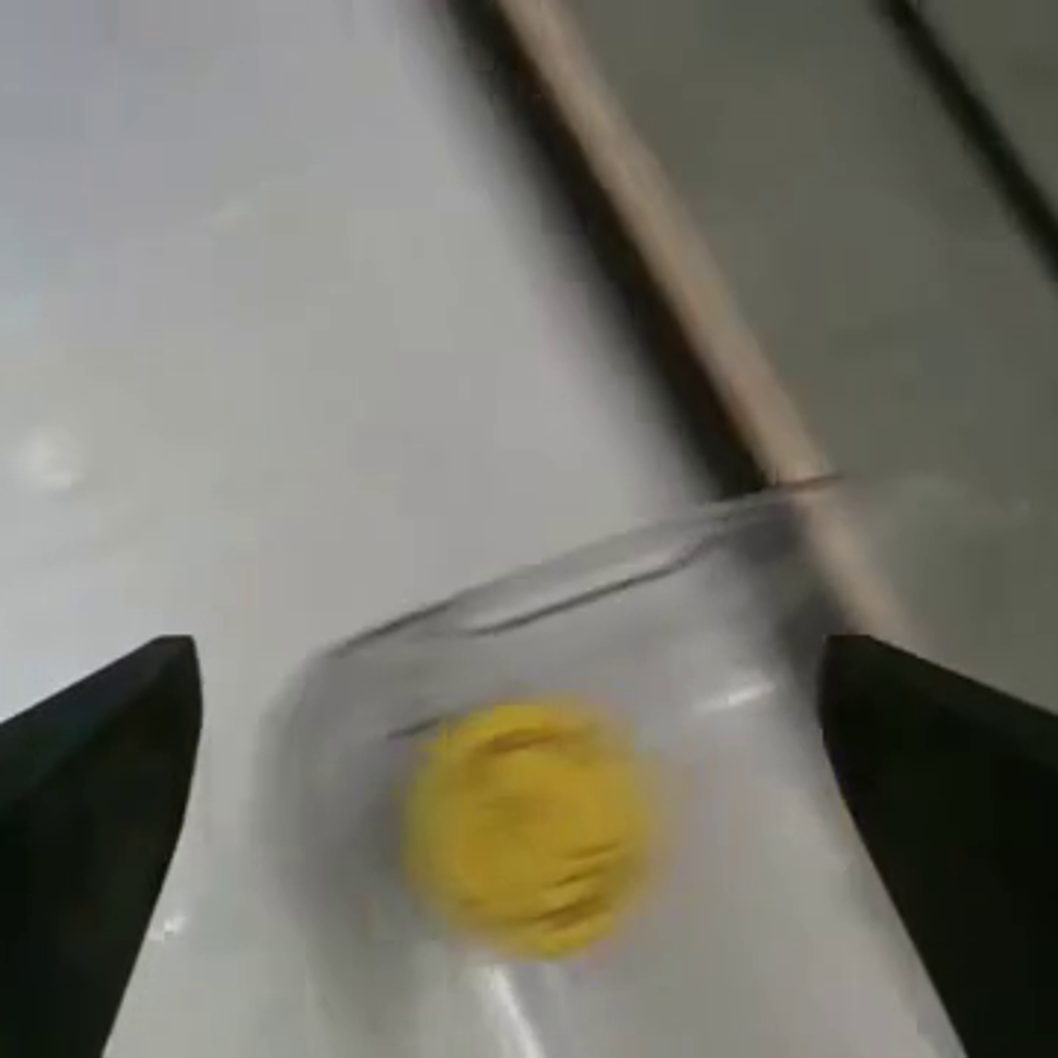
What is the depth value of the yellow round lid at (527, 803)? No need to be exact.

roughly 20 centimetres

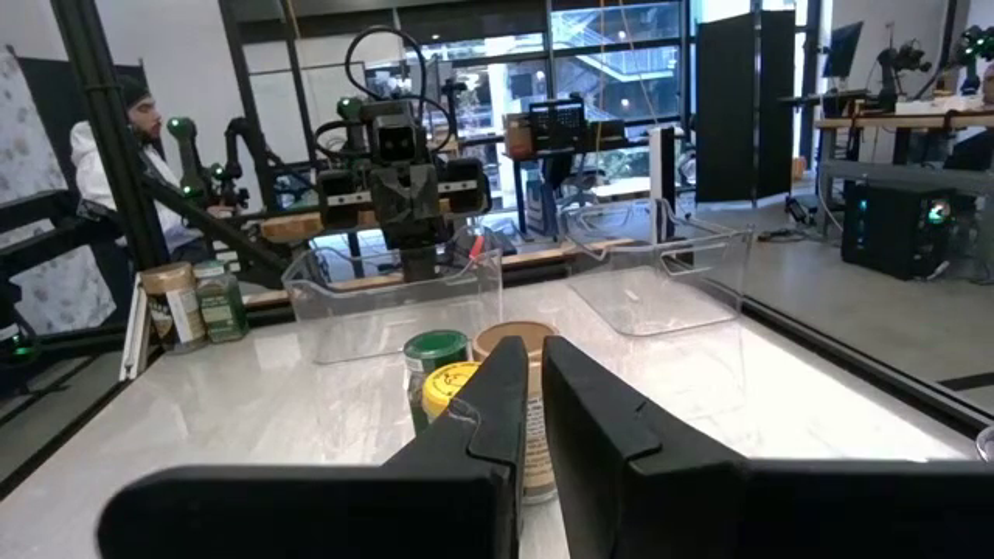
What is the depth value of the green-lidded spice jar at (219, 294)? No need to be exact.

roughly 66 centimetres

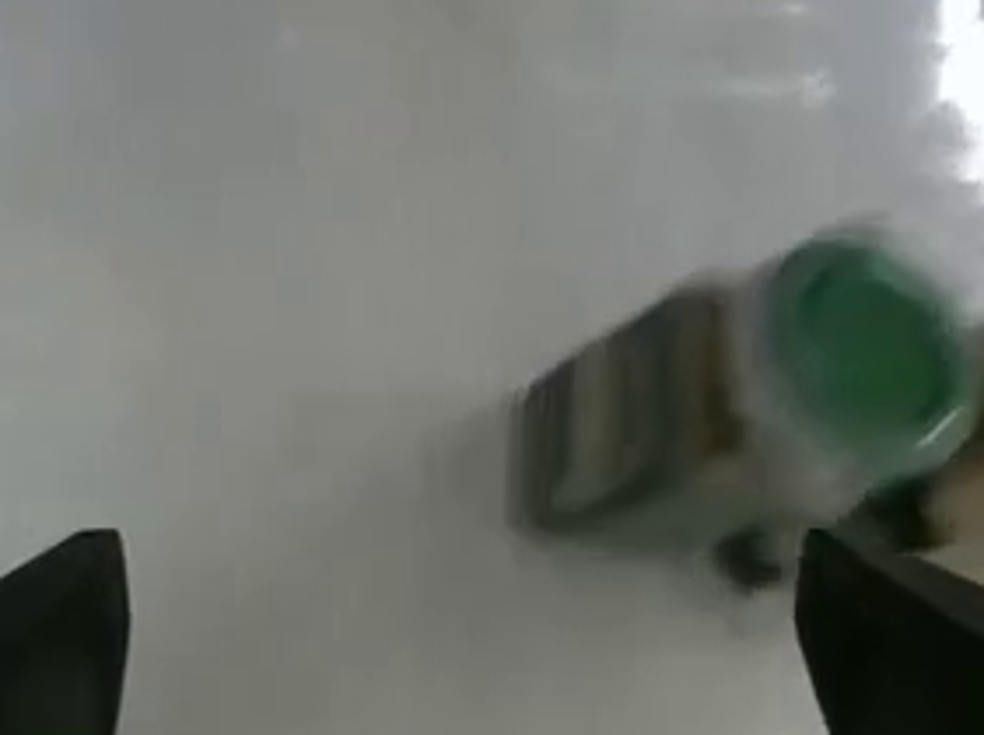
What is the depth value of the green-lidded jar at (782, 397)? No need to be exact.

roughly 19 centimetres

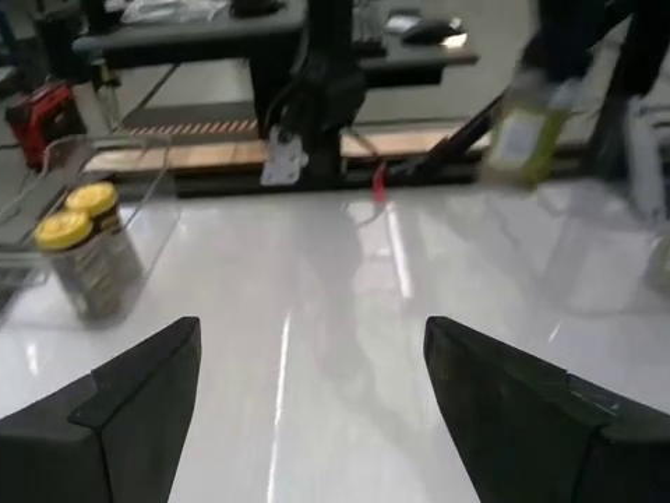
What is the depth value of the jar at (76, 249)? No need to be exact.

roughly 41 centimetres

